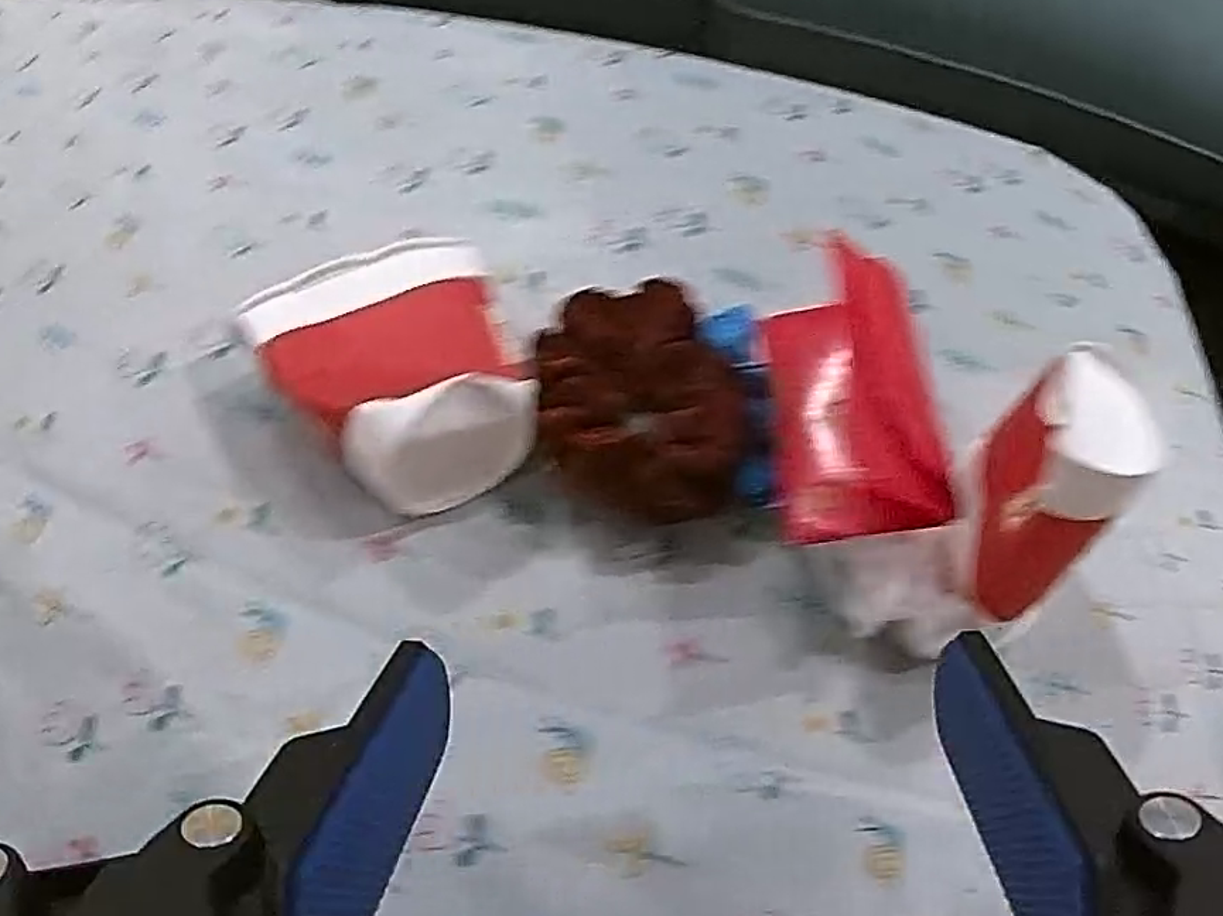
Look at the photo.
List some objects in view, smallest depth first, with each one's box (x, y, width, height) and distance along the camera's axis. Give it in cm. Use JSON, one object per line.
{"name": "red and white paper cup", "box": [959, 345, 206, 278], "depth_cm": 21.9}
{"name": "red plastic packet", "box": [762, 233, 195, 311], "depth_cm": 22.7}
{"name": "red and white paper cup", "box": [236, 237, 300, 279], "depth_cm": 25.4}
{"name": "brown scrunchie", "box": [534, 278, 214, 246], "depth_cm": 26.8}
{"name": "blue plastic object", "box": [698, 304, 77, 203], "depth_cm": 30.3}

